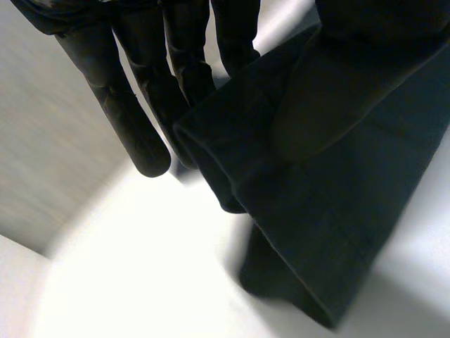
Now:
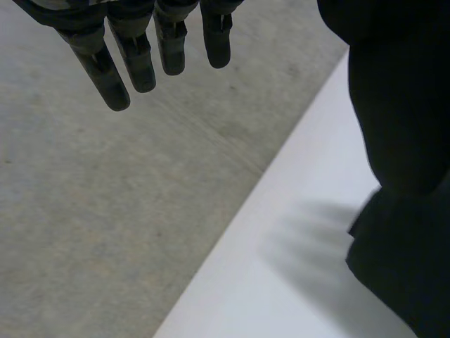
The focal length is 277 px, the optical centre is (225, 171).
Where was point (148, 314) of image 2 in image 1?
[94, 176]
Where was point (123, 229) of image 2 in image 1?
[79, 111]
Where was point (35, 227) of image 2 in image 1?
[6, 96]
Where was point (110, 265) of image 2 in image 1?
[67, 136]
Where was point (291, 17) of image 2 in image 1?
out of view
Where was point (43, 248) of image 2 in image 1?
[13, 113]
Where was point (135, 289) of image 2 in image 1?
[85, 157]
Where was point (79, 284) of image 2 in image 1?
[42, 146]
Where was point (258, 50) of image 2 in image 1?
out of view
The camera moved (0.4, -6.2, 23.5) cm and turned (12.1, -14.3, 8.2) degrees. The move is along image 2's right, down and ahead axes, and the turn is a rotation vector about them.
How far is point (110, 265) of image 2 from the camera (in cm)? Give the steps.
Match in image 1: (67, 136)
Lens distortion: small
With the camera's turn undone = (67, 136) rotated by (-12.1, 14.3, -8.2) degrees = (149, 211)
Shift in y = 211 − 265 = -54 px
Pixels from centre = 211 − 171 = 40 px
Depth = (focal length × move down − pixels from centre × move ahead) / shift = (277 × (-6.2) − 40 × 23.5) / (-54) = (-1717.4 − 940) / (-54) = -2657.4 / (-54) = 49.2 cm
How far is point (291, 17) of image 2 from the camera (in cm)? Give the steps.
Match in image 1: out of view, so can't triangulate
Depth by eye ≈ 57.4 cm
